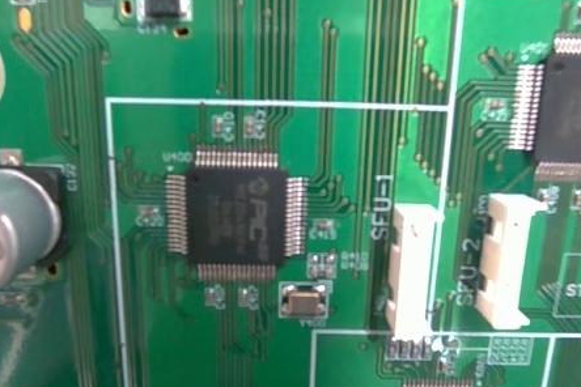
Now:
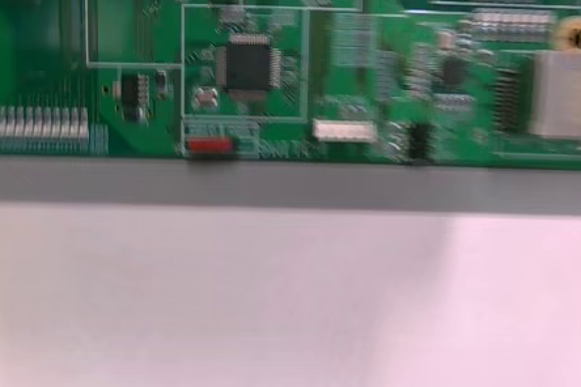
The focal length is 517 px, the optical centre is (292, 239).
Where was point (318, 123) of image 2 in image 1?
out of view
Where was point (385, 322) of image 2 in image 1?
out of view
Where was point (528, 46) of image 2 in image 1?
out of view
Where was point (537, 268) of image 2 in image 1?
out of view
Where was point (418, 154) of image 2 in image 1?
out of view
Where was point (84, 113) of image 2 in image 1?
out of view
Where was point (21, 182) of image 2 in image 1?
out of view
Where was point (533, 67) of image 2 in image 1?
out of view
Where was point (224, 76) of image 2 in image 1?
out of view
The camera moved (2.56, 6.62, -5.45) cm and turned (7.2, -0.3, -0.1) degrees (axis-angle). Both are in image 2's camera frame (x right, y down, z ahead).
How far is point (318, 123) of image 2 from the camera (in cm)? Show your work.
Same point in image 1: out of view, so can't triangulate
Depth by eye ≈ 11.1 cm
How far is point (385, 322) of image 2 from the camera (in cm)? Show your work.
Same point in image 1: out of view, so can't triangulate
Depth by eye ≈ 12.1 cm
